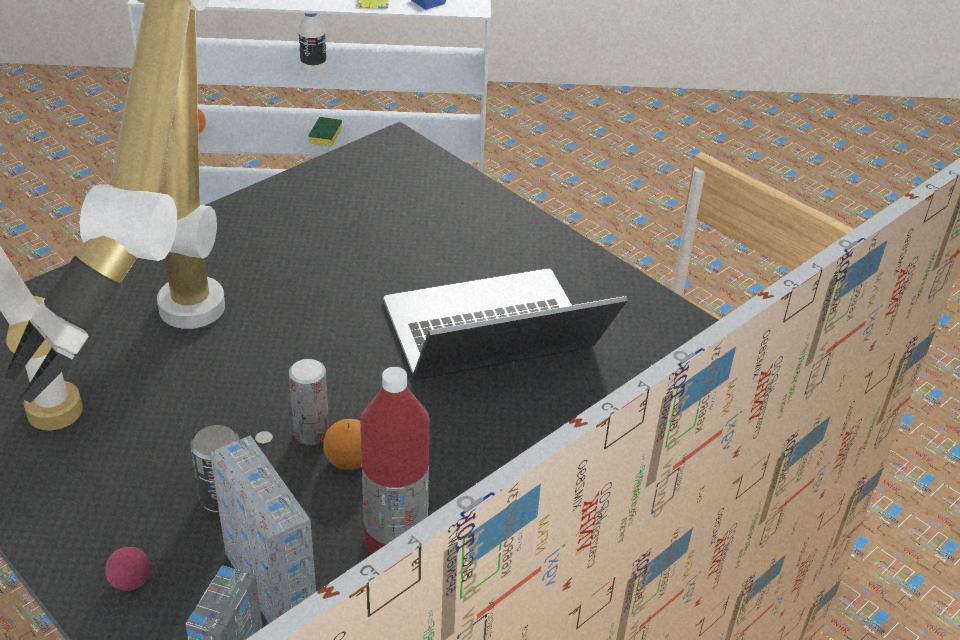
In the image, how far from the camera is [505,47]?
4.44 metres

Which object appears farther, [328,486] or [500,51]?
[500,51]

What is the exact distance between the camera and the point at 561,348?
1.94 metres

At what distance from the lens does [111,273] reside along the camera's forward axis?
4.815ft

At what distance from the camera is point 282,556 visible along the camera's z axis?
1423 millimetres

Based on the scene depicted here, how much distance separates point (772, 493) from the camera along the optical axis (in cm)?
158.4

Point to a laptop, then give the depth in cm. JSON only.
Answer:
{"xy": [497, 333], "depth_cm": 178.9}

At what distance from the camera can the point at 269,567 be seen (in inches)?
56.29

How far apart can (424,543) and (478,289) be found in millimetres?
1101

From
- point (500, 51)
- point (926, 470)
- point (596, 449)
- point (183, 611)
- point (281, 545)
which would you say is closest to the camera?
point (596, 449)

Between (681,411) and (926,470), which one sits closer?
(681,411)

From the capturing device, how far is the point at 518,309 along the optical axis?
6.650ft

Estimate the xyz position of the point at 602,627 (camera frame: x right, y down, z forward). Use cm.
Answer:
(14.4, 36.0, 138.9)

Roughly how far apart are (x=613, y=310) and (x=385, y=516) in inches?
19.84

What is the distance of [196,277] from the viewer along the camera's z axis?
1.94m

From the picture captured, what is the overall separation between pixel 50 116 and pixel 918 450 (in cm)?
308.5

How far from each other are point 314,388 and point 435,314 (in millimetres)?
361

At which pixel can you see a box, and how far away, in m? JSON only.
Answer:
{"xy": [263, 527], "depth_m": 1.400}

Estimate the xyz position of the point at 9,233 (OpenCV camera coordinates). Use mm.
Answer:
(-1460, -268, 3680)
